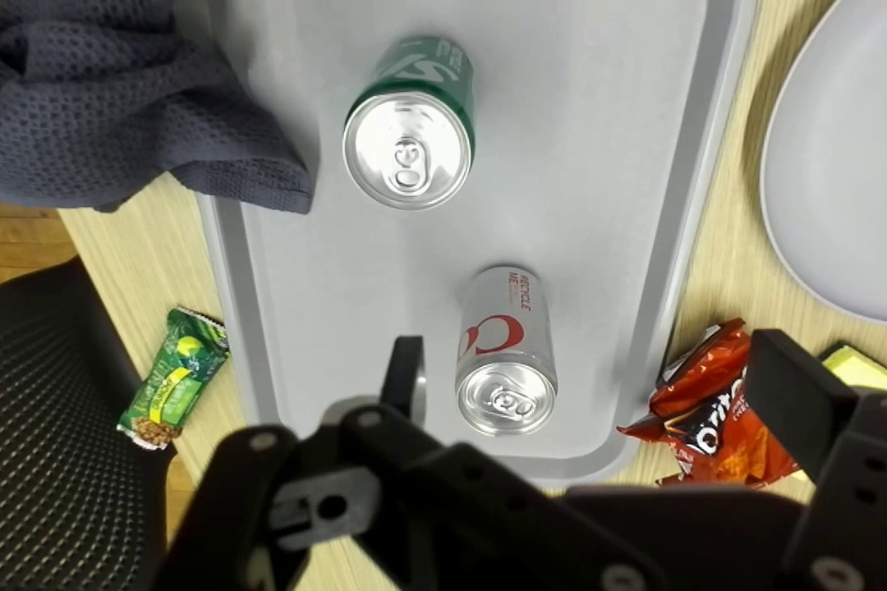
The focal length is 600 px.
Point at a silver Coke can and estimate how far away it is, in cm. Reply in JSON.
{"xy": [509, 354], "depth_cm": 31.6}
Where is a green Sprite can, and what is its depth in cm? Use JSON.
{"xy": [411, 122], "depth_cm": 24.4}
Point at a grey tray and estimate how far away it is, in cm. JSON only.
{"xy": [336, 271], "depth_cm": 40.6}
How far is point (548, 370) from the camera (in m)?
0.321
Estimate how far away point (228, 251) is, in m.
0.387
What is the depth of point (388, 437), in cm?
10.6
